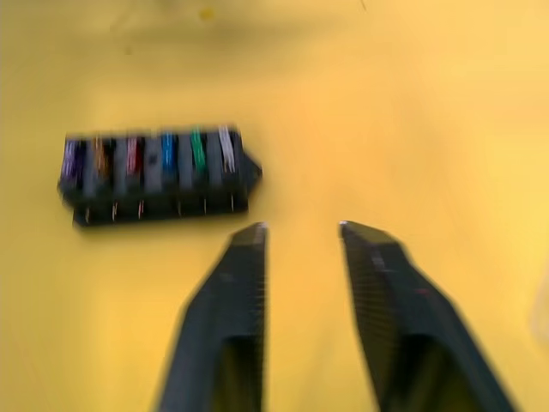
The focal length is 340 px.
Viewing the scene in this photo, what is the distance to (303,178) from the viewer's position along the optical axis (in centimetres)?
19.0

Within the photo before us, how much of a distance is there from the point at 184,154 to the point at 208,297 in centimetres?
11.6

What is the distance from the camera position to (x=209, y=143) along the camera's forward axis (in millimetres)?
171

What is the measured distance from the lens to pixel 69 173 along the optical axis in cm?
15.9

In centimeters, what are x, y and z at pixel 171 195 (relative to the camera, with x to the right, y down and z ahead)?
(-5.1, -0.4, 16.5)

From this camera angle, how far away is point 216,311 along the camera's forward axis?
6.3 centimetres

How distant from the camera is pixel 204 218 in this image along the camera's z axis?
0.181 m

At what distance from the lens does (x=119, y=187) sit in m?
0.162

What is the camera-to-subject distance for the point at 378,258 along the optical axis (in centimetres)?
7.2

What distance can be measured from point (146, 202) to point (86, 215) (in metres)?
0.034

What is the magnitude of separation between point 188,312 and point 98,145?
0.134 m

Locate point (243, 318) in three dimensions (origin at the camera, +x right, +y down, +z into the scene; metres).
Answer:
(-0.006, 0.021, 0.061)

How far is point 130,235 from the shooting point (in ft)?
0.578

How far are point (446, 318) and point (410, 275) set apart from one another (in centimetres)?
1.0

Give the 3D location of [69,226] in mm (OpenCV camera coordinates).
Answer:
(-108, 12, 176)

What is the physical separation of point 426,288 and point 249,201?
12.8 centimetres

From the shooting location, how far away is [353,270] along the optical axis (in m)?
0.090

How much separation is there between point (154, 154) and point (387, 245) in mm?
130
